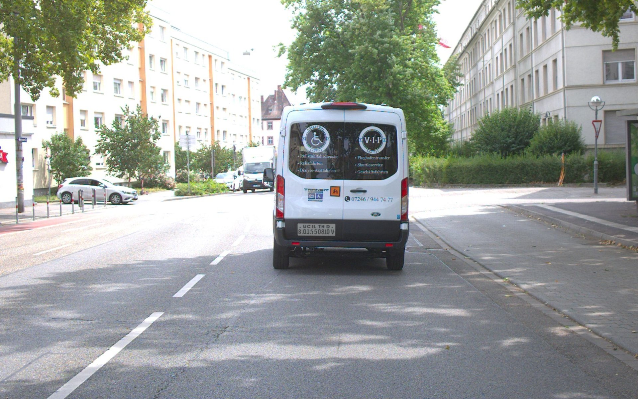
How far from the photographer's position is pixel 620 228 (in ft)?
76.5

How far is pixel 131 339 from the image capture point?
10395 mm

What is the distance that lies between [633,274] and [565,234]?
794cm

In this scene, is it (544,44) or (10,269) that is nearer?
(10,269)

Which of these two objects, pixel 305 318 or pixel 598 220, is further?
pixel 598 220

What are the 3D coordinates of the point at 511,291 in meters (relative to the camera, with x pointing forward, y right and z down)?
(14.49, 2.47, 1.21)

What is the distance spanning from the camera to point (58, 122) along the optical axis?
73.5 metres

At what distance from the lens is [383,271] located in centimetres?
1714

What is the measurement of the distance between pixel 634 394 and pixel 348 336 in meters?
3.23

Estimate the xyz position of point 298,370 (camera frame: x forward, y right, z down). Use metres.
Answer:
(8.88, -0.14, 1.35)

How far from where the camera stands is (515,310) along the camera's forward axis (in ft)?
41.1

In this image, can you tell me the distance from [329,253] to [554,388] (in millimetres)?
8910

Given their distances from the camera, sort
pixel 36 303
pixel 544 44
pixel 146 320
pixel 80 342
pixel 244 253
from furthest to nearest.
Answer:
1. pixel 544 44
2. pixel 244 253
3. pixel 36 303
4. pixel 146 320
5. pixel 80 342

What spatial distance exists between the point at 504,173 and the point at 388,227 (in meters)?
38.0

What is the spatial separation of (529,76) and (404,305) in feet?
218

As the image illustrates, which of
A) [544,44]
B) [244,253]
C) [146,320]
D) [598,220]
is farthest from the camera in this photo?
[544,44]

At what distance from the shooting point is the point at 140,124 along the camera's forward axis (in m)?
79.3

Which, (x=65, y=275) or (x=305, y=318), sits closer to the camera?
(x=305, y=318)

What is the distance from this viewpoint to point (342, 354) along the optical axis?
31.4 feet

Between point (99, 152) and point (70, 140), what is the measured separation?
2131mm

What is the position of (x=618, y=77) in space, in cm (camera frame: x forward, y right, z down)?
(5700, 1509, -584)

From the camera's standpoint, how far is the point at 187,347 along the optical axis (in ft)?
32.8

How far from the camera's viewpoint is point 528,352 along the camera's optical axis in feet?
31.7
